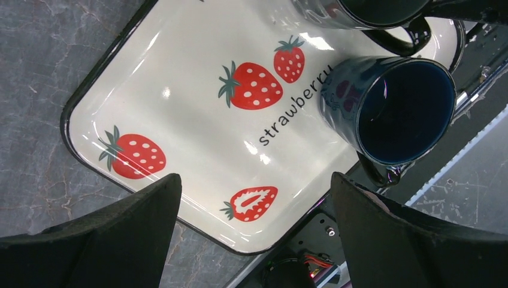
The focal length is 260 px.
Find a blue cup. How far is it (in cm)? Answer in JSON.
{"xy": [387, 103], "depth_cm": 27.7}
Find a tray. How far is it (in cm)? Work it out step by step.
Position in the image: (157, 121)
Endpoints: (118, 37), (347, 171)
Span in pixels = √((347 − 118)² + (171 − 37)²) = 265 px
Actual span ≈ 27.4 cm
Depth = focal length × actual span ÷ span in pixels = 260 × 27.4 ÷ 265 = 26.9 cm
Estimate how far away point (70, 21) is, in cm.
21.2
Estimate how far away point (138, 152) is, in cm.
25.9
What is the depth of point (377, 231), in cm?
9.0
